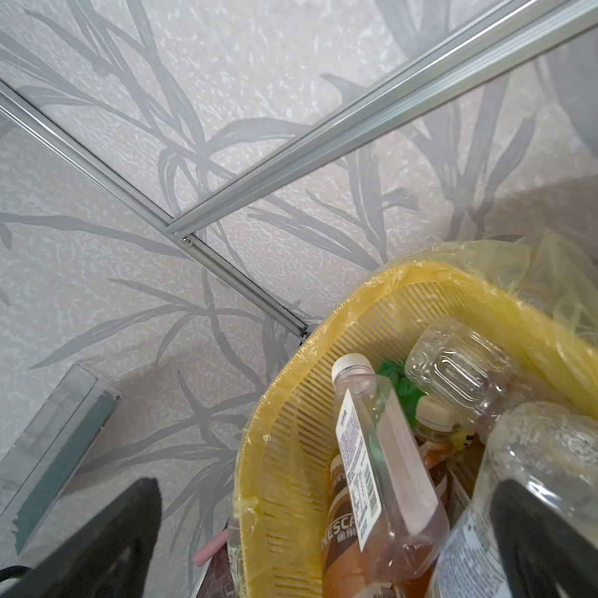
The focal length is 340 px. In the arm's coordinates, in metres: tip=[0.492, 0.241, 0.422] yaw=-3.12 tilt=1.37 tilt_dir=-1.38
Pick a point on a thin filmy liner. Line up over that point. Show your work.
Thin filmy liner: pixel (569, 289)
Spot straight below the gripper: (487, 576)
Gap right in the picture ≈ 0.095 m
Gap up in the picture ≈ 0.105 m
Picture right, in the arm's axes = (cos(yaw), sin(yaw)) = (cos(-3.12), sin(-3.12)) = (-1.000, -0.022)
Picture up, in the arm's axes = (-sin(yaw), cos(yaw)) = (0.022, -1.000)
Move = gap right * picture right + gap up * picture up = 0.095 * (-1.000, -0.022) + 0.105 * (0.022, -1.000) = (-0.093, -0.107) m
Goal = tip + move = (0.492, 0.241) + (-0.093, -0.107) = (0.399, 0.134) m
Length of the move = sqrt((-0.093)^2 + (-0.107)^2) = 0.142 m
Lined up before the move (within 0.02 m)? 0.142 >= 0.02, so no
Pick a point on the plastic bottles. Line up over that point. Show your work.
Plastic bottles: pixel (466, 373)
Spot straight below the gripper: (487, 576)
Gap right in the picture ≈ 0.017 m, after correcting for the viewing angle (in raw pixels, the point is left of the landing spot)
Gap up in the picture ≈ 0.123 m
Picture right, in the arm's axes = (cos(yaw), sin(yaw)) = (cos(-3.12), sin(-3.12)) = (-1.000, -0.022)
Picture up, in the arm's axes = (-sin(yaw), cos(yaw)) = (0.022, -1.000)
Move = gap right * picture right + gap up * picture up = 0.017 * (-1.000, -0.022) + 0.123 * (0.022, -1.000) = (-0.014, -0.123) m
Goal = tip + move = (0.492, 0.241) + (-0.014, -0.123) = (0.478, 0.118) m
Length of the move = sqrt((-0.014)^2 + (-0.123)^2) = 0.124 m
Lined up before the move (within 0.02 m)? 0.124 >= 0.02, so no
